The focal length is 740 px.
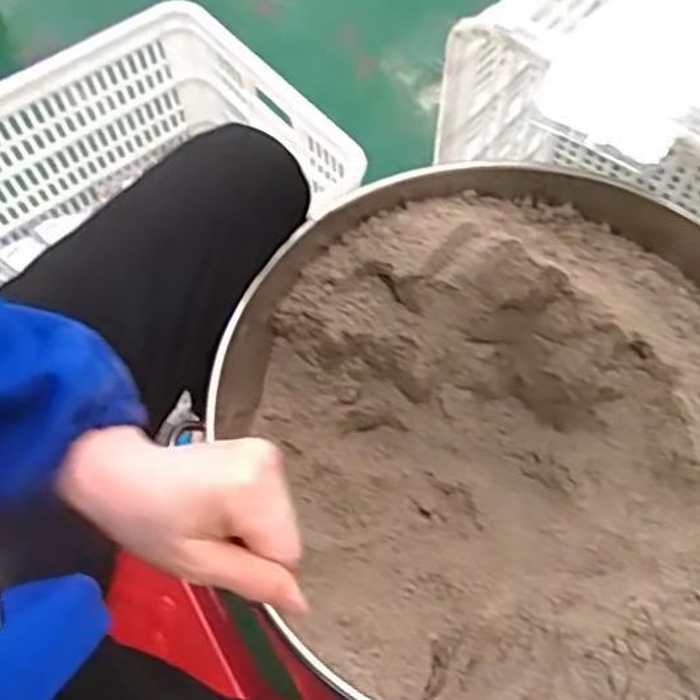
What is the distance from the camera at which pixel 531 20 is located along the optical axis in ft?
2.199

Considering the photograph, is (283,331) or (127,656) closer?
(127,656)

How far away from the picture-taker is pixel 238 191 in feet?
2.093

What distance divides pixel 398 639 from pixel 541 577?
0.446 feet

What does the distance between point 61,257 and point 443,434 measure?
38.2 centimetres

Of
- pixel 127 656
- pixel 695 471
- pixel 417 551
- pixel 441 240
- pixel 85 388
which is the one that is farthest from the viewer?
pixel 417 551

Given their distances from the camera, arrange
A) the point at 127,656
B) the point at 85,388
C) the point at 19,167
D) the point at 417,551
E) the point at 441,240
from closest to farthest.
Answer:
the point at 85,388 < the point at 127,656 < the point at 441,240 < the point at 417,551 < the point at 19,167

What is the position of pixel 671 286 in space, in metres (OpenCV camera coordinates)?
(0.321, -0.064, 0.710)

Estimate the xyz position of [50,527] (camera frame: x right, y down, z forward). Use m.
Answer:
(-0.160, 0.096, 0.423)

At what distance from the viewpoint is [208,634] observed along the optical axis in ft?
1.879

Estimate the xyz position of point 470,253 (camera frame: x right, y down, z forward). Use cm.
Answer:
(10.9, -8.6, 64.9)

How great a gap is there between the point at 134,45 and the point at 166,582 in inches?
32.20

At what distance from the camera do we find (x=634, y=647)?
1.820ft

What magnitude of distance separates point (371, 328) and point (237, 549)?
0.338m

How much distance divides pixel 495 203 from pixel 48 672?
22.65 inches

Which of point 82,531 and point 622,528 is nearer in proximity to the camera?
point 82,531

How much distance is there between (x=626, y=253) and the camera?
715mm

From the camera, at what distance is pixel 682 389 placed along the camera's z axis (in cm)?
61.4

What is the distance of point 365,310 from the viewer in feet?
2.303

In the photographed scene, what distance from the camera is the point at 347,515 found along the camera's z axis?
29.58 inches

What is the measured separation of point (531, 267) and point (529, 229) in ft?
0.315

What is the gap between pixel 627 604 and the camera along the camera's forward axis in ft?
1.883
